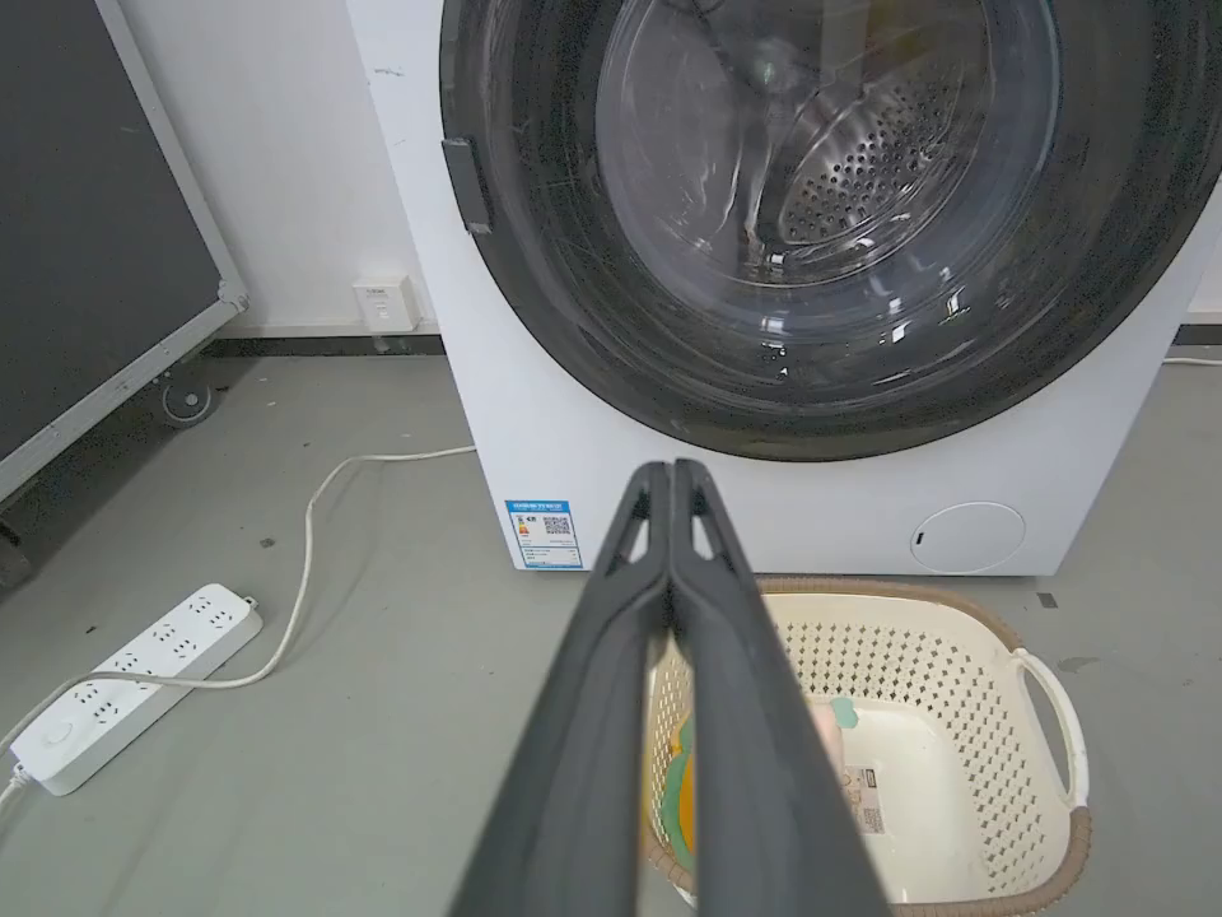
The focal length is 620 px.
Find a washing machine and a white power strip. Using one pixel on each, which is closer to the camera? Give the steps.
Washing machine: pixel (814, 227), depth ≈ 48.2 cm
White power strip: pixel (107, 711), depth ≈ 60.7 cm
Compare the depths: 48.2 < 60.7
Closer: washing machine
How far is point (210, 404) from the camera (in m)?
1.09
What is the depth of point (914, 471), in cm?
58.5
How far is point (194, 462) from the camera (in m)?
0.98
